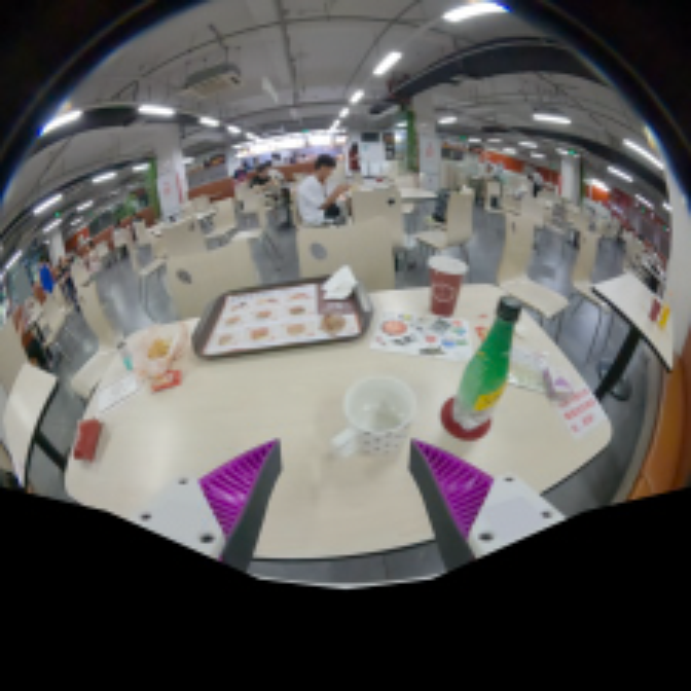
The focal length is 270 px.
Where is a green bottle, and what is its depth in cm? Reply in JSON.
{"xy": [485, 377], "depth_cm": 28.6}
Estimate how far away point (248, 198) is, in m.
3.11
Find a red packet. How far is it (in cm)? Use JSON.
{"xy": [171, 380], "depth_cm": 47.7}
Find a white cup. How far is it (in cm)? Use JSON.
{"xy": [380, 414], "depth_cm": 39.7}
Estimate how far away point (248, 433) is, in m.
0.39
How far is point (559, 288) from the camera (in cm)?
217.5
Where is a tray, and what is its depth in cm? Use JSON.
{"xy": [359, 306], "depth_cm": 61.7}
